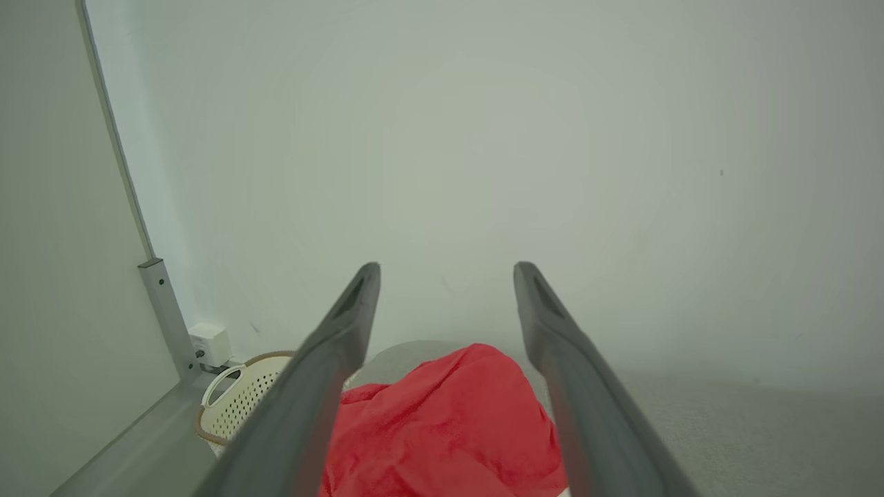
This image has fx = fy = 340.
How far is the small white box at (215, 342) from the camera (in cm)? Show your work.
Actual span ≈ 7.3 cm
Edges: (195, 349), (228, 338)
Span in pixels = sqrt((228 - 195)^2 + (349 - 338)^2) = 35 px
Depth = focal length * actual span / span in pixels = 340 * 7.3 / 35 = 70.9 cm
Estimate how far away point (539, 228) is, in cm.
49.5
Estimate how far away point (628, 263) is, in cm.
47.3
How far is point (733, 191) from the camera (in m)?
0.413
